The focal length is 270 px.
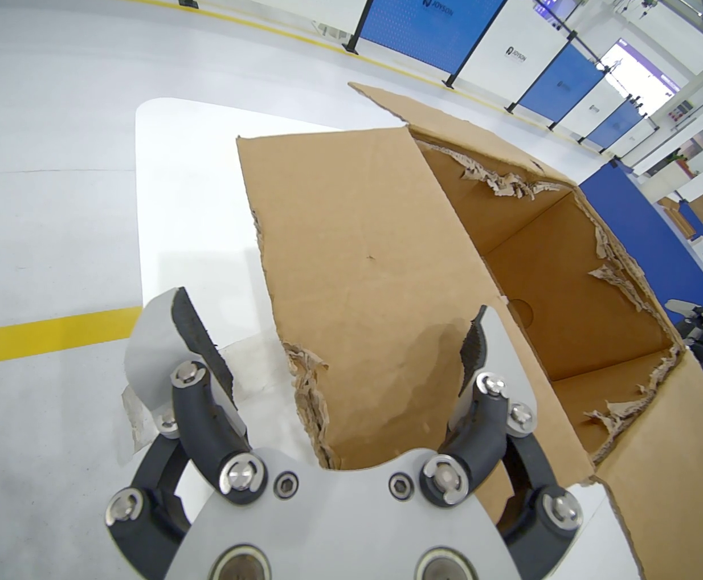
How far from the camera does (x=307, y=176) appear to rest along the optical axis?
14.7 cm

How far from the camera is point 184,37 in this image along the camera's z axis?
161.4cm

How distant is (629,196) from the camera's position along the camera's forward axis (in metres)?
0.877

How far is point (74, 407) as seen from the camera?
0.629 m

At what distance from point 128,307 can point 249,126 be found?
0.751m

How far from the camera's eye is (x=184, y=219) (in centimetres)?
26.3

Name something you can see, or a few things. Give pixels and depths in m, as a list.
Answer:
- empty box [352,246]: 0.133 m

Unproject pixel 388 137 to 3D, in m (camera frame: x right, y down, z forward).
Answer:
(0.025, -0.100, 0.180)

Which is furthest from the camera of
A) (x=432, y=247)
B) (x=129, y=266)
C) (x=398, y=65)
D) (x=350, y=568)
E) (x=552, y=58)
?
(x=552, y=58)

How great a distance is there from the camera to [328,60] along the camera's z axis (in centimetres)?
228.9

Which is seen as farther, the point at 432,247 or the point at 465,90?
the point at 465,90

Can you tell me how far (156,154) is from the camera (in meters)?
0.286

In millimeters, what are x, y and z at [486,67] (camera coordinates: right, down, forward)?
(1654, -2728, 3281)

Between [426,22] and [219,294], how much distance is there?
3694 mm

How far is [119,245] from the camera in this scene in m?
0.871

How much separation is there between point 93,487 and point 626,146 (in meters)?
8.370

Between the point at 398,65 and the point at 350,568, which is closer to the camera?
the point at 350,568

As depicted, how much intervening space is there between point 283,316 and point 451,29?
3955 millimetres
